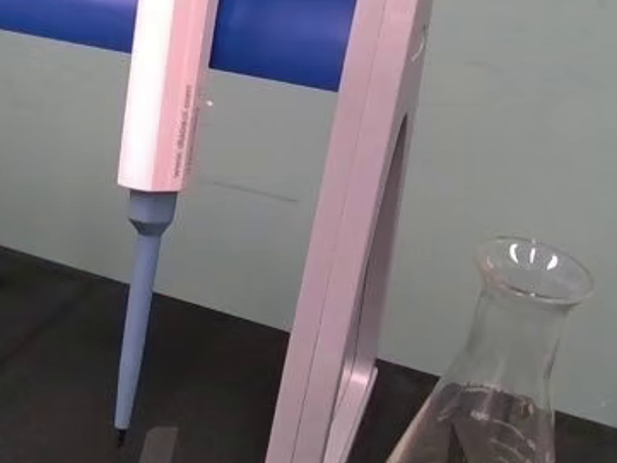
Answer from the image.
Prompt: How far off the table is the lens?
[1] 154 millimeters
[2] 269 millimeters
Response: [2] 269 millimeters

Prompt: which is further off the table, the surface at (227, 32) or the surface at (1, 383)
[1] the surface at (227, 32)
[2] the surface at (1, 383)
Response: [1] the surface at (227, 32)

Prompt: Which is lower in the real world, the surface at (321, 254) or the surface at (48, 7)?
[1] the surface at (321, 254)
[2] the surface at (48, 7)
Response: [1] the surface at (321, 254)

